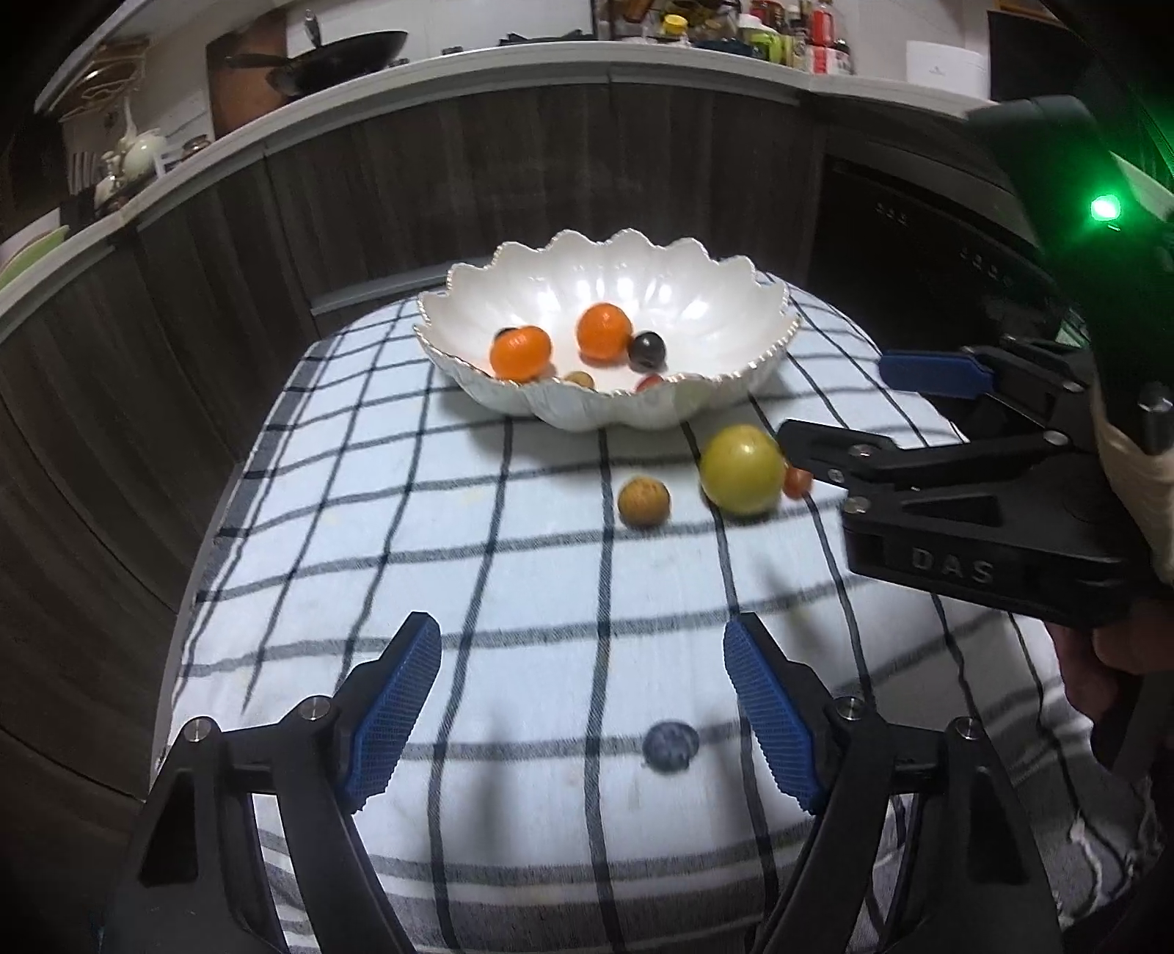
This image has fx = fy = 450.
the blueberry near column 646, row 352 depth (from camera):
31.3 centimeters
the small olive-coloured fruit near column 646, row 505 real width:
2.7 centimeters
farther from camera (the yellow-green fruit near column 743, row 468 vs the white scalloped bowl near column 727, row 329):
the white scalloped bowl
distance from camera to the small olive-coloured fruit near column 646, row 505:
22.6 centimeters
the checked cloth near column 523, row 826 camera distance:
13.9 centimeters
